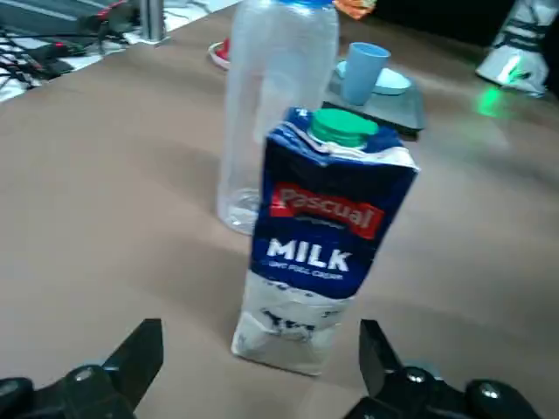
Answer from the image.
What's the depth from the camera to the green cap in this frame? 17.9 centimetres
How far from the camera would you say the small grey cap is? The camera can't see the small grey cap from here.
